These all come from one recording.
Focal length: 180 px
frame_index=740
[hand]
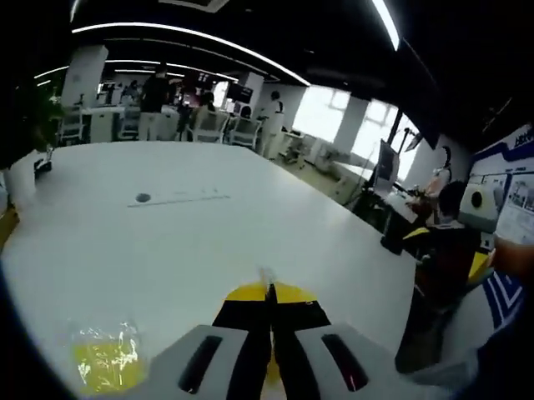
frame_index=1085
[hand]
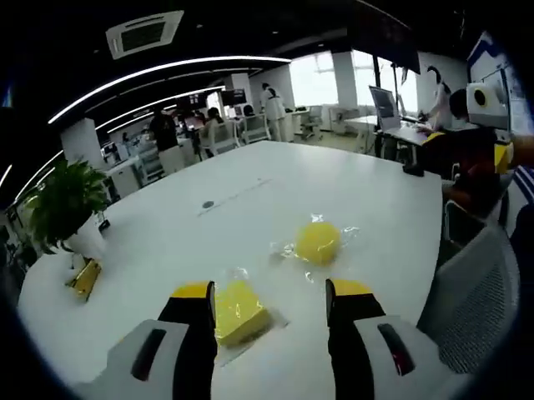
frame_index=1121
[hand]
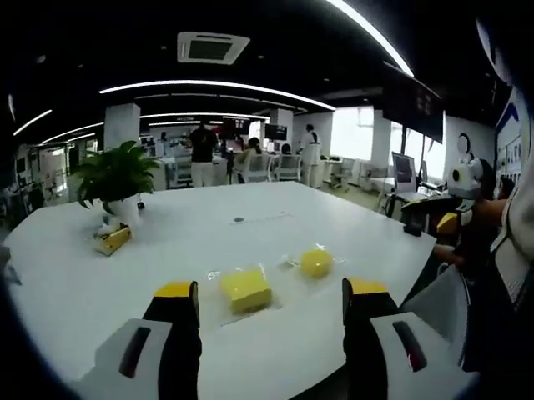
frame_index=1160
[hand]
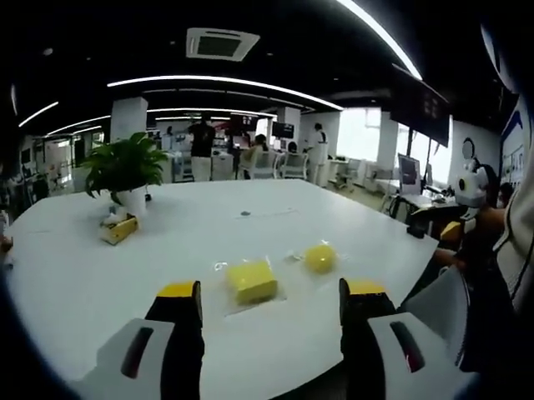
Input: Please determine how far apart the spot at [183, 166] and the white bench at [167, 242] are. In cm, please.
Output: 291.6
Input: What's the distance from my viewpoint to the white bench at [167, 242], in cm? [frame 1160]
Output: 45.0
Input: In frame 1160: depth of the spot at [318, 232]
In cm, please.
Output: 61.0
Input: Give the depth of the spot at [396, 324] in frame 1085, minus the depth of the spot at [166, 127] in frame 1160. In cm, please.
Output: -505.5
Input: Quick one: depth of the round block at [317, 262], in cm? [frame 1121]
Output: 39.3
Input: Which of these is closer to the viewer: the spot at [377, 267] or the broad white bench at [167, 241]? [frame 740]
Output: broad white bench at [167, 241]
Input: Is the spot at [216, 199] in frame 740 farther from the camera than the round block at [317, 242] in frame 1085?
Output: Yes
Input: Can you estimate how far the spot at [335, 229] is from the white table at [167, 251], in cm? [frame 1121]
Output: 59.7
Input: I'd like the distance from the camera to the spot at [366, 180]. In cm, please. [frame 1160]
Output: 446.9
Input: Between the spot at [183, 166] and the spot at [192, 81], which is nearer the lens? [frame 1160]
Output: spot at [183, 166]
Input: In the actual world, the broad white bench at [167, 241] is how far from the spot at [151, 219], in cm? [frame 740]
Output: 7.5
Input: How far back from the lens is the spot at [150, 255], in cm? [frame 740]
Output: 23.8
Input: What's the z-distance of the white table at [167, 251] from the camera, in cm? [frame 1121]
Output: 43.8
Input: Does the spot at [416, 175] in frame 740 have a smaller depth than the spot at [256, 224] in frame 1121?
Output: No
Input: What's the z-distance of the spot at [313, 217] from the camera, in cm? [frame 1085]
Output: 41.1
